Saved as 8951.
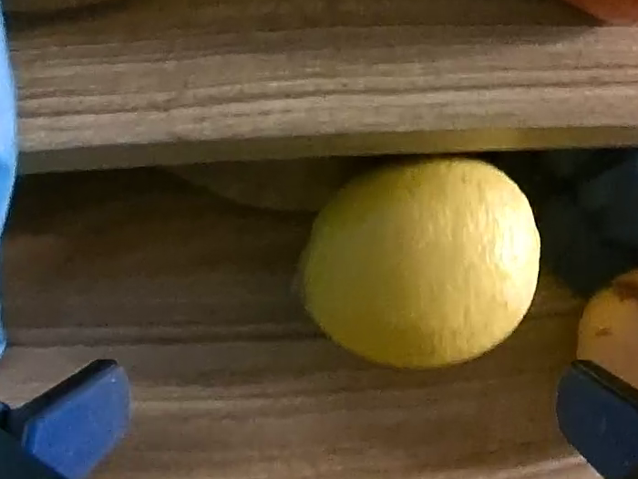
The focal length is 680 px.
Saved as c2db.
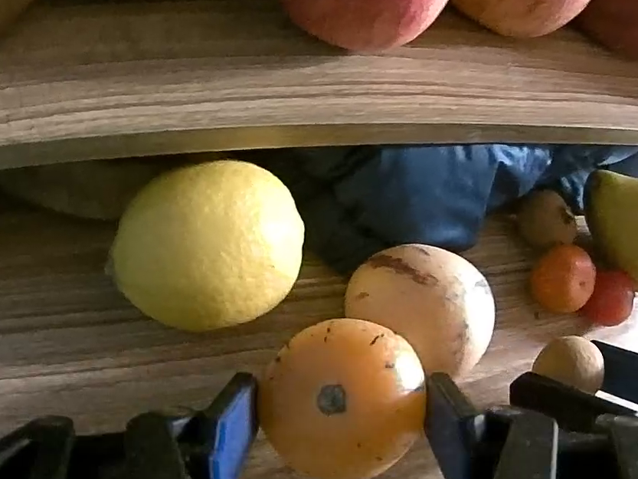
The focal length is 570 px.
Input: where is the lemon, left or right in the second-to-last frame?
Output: right
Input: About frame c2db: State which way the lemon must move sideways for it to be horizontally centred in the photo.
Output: right
